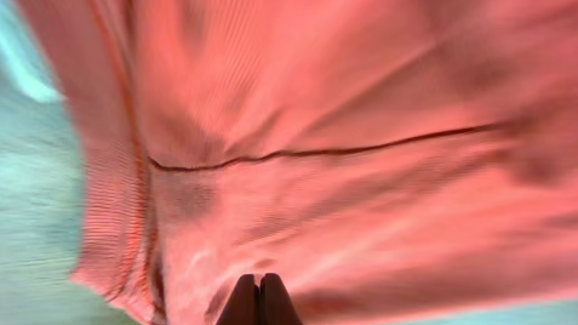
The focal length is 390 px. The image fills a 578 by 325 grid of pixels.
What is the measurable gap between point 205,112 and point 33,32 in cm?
3.8

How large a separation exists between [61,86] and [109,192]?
0.112 ft

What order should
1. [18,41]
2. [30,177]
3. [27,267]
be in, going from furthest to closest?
[27,267] > [30,177] > [18,41]

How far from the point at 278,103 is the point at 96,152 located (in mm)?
46

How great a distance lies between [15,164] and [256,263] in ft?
0.248

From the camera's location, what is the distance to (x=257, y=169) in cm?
10.5

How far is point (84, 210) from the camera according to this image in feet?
0.357

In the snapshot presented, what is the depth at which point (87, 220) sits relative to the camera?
0.112m

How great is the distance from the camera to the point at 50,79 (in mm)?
79

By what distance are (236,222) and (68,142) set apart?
0.165ft

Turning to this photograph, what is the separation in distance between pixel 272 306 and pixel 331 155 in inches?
1.73

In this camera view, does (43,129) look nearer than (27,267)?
Yes

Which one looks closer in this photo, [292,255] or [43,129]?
[43,129]

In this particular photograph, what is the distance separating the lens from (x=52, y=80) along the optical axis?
79mm

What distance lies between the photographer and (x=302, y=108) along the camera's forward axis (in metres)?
0.095

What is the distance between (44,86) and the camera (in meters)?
0.080

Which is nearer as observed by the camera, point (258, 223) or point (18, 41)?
point (18, 41)

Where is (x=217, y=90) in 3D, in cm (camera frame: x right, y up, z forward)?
(-1.6, 1.6, 8.8)

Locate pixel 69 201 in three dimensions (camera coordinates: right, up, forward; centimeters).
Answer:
(-6.1, -1.1, 10.6)

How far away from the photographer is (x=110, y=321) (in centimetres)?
15.9

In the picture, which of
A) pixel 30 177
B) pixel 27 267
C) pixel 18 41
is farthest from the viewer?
pixel 27 267

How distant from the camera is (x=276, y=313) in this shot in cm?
7.2

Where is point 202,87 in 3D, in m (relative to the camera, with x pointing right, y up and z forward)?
(-0.019, 0.017, 0.087)
